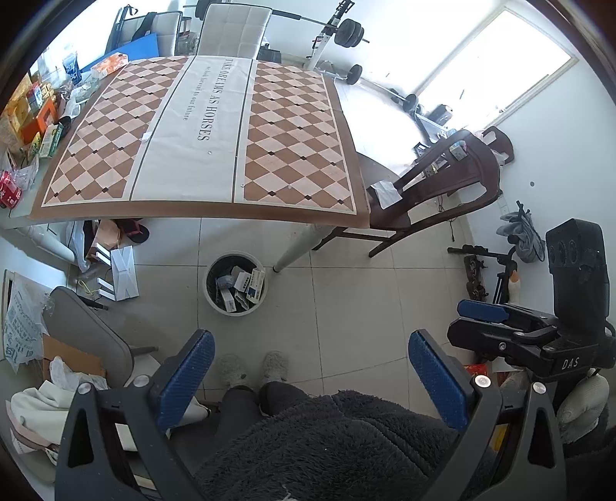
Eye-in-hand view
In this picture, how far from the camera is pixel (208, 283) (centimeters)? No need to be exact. 83 centimeters
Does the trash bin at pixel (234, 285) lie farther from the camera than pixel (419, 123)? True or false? False
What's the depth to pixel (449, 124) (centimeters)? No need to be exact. 240 centimeters
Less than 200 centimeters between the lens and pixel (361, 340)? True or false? True
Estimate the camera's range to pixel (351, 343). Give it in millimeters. 1207 millimeters
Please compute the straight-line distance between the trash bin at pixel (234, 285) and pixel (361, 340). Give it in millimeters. 760 millimeters
